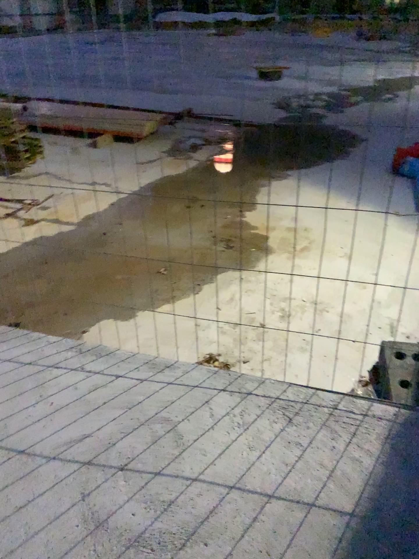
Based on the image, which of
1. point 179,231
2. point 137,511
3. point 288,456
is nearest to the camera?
point 137,511

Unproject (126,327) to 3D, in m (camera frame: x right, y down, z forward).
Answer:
(-0.50, 0.33, 2.80)

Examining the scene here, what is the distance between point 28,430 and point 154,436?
1.70ft

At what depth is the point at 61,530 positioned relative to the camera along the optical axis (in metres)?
1.48

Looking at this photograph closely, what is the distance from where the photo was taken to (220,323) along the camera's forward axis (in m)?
2.84

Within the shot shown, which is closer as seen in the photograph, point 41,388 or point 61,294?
point 41,388

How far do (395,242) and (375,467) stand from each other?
7.84ft

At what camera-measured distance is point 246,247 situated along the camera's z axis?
3727 mm

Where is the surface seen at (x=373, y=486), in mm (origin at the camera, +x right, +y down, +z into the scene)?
(547, 710, 1541)

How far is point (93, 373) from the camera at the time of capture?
7.01 ft

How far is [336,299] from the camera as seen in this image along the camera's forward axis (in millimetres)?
3049

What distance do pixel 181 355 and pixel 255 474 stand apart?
1155mm

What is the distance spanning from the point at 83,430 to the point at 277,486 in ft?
2.56

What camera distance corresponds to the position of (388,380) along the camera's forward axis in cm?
220

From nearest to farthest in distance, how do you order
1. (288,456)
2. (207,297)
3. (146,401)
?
(288,456) → (146,401) → (207,297)

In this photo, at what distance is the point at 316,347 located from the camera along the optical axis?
8.67ft

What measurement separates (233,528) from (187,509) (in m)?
0.16

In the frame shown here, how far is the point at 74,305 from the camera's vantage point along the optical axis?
120 inches

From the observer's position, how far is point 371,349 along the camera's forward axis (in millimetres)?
2633

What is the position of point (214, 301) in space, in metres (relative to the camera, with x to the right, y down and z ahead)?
(0.03, 0.18, 3.05)

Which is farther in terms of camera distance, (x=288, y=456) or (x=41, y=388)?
(x=41, y=388)

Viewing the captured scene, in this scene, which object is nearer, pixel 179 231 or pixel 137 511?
pixel 137 511

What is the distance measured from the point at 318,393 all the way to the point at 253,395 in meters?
0.27
